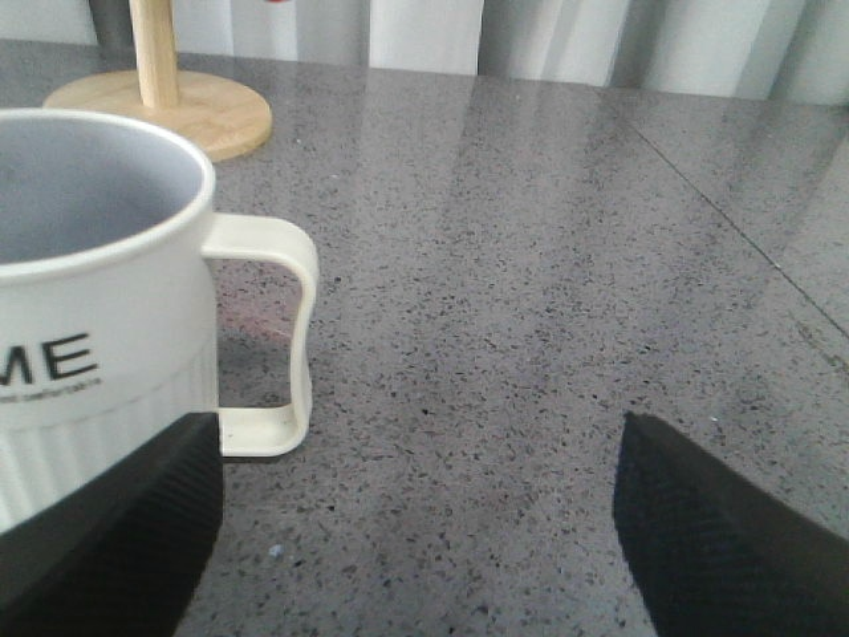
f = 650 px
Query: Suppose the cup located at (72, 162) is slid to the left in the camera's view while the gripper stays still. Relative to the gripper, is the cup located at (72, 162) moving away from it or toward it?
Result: away from it
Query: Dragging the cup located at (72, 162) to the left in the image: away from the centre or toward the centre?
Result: away from the centre
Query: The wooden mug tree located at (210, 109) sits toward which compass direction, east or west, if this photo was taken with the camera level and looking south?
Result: east
